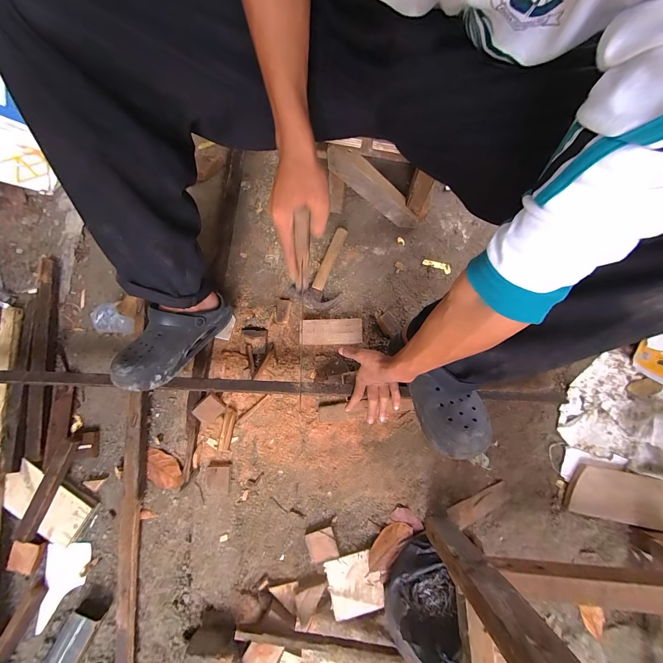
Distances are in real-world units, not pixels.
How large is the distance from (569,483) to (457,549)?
1.104 feet

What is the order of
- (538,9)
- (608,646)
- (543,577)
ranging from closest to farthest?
(538,9) → (543,577) → (608,646)

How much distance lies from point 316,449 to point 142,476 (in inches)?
15.15

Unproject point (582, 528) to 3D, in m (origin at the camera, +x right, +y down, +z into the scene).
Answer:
(0.554, 0.434, 0.627)

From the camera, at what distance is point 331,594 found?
0.599 m

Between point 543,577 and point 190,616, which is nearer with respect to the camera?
point 543,577

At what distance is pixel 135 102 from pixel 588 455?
1.039 metres

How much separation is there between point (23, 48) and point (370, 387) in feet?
2.018

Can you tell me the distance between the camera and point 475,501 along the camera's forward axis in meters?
0.639

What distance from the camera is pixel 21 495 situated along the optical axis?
621mm

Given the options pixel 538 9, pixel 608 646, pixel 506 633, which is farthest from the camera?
pixel 608 646

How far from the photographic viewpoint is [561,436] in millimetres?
656

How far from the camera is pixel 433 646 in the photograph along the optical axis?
545 mm

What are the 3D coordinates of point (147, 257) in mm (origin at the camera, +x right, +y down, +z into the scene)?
(-311, -125, 482)

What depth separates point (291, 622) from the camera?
57.5cm

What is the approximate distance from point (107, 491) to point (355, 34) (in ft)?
3.051

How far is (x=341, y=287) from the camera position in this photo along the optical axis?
72.8cm

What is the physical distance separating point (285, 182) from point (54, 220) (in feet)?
2.697

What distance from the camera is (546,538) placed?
0.635m

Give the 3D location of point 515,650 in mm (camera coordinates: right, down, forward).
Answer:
(207, 357, 319)

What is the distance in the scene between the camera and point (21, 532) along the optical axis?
57.8 cm

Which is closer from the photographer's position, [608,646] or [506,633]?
[506,633]

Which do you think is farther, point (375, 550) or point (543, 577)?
point (375, 550)
